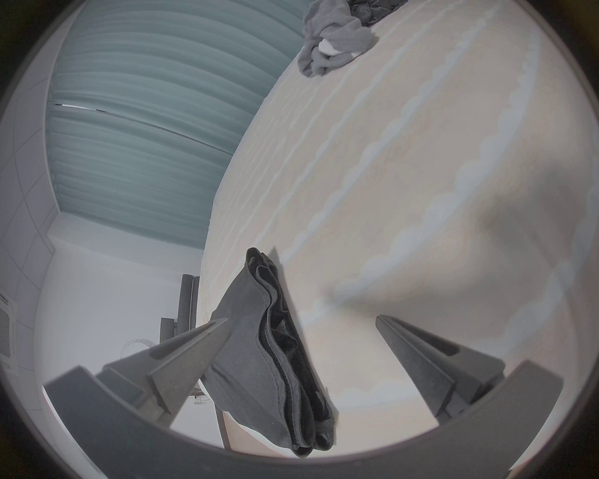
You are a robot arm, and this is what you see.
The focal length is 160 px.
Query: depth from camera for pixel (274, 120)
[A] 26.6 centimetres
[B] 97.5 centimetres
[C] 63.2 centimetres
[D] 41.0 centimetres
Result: D
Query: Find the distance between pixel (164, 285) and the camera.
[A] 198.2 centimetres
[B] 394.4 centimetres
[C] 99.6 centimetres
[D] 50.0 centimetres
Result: A
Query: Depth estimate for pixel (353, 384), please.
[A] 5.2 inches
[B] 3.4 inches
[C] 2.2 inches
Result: B
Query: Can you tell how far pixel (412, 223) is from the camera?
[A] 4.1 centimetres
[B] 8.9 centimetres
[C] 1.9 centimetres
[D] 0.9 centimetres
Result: B
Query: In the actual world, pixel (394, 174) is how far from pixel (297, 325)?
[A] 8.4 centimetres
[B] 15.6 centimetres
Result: B
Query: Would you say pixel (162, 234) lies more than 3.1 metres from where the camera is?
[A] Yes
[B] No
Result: B
